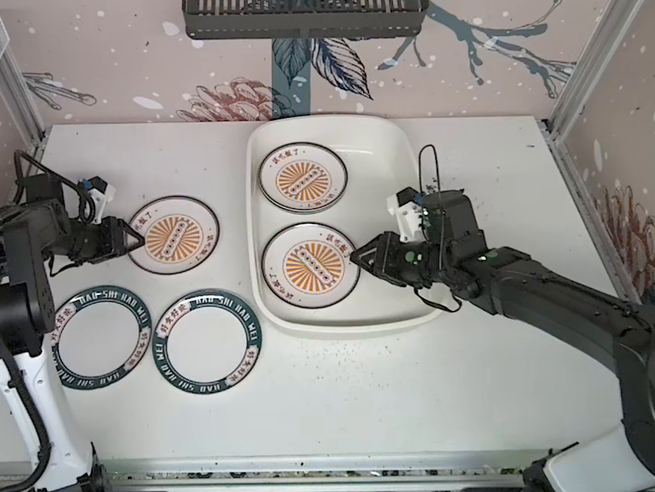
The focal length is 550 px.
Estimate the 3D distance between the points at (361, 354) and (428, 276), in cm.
21.9
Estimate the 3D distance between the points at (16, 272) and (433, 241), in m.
0.51
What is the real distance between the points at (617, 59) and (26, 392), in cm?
116.3
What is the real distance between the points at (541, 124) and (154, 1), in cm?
88.9
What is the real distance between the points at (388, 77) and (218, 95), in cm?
37.6
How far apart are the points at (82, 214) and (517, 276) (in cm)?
66.8
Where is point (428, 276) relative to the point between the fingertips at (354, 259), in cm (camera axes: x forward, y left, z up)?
-12.9, -8.3, -0.5
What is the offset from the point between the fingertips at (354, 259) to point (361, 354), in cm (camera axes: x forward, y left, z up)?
1.0, -1.3, -15.9
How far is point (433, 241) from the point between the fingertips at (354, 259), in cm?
18.3
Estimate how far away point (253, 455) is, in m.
0.81
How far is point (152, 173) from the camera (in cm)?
115.1
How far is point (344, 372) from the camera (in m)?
0.89
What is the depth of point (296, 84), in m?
1.21
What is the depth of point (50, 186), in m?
0.87
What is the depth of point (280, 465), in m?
0.81
